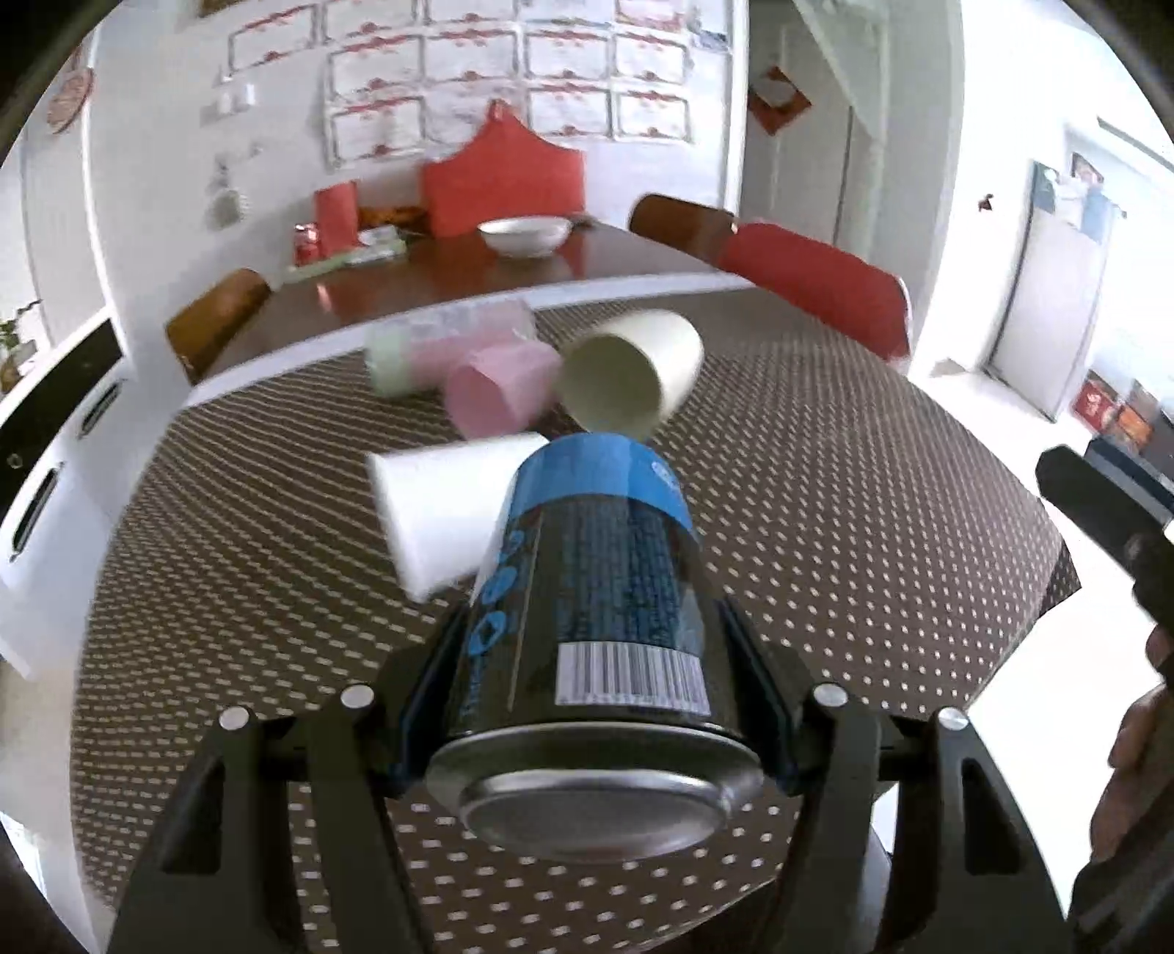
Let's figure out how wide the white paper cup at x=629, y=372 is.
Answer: 2.9 in.
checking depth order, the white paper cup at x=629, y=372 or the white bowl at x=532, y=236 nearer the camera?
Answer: The white paper cup.
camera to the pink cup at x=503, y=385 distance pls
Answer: 10.6 in.
